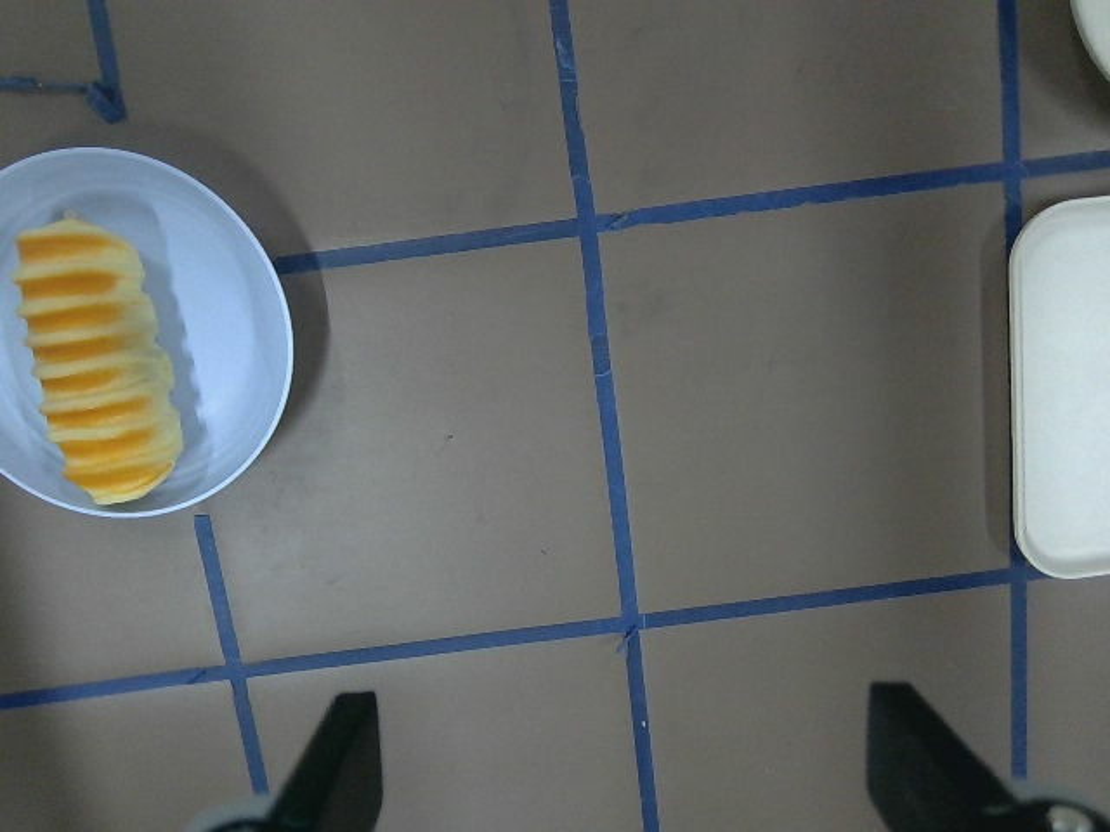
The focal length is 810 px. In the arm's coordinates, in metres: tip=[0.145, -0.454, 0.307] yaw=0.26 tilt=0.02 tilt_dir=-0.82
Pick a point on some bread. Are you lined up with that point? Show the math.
Bread: pixel (101, 368)
Where the gripper would land: (576, 447)
Offset right in the image ≈ -0.246 m
Offset up in the image ≈ 0.055 m
Image right, in the arm's axes = (cos(yaw), sin(yaw)) = (cos(0.26), sin(0.26)) = (0.966, 0.257)
Image up, in the arm's axes = (-sin(yaw), cos(yaw)) = (-0.257, 0.966)
Move = offset right × image right + offset up × image up = -0.246 × (0.966, 0.257) + 0.055 × (-0.257, 0.966) = (-0.252, -0.010) m
Goal = tip + move = (0.145, -0.454) + (-0.252, -0.010) = (-0.107, -0.464) m
Length of the move = √((-0.252)² + (-0.010)²) = 0.252 m
Lined up (within 0.02 m)? 0.252 ≥ 0.02, so no
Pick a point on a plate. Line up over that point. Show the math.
Plate: pixel (226, 333)
Where the gripper would land: (576, 447)
Offset right in the image ≈ -0.196 m
Offset up in the image ≈ 0.071 m
Image right, in the arm's axes = (cos(yaw), sin(yaw)) = (cos(0.26), sin(0.26)) = (0.966, 0.257)
Image up, in the arm's axes = (-sin(yaw), cos(yaw)) = (-0.257, 0.966)
Move = offset right × image right + offset up × image up = -0.196 × (0.966, 0.257) + 0.071 × (-0.257, 0.966) = (-0.208, 0.018) m
Goal = tip + move = (0.145, -0.454) + (-0.208, 0.018) = (-0.063, -0.436) m
Length of the move = √((-0.208)² + 0.018²) = 0.209 m
Already lined up (within 0.02 m)? 0.209 ≥ 0.02, so no
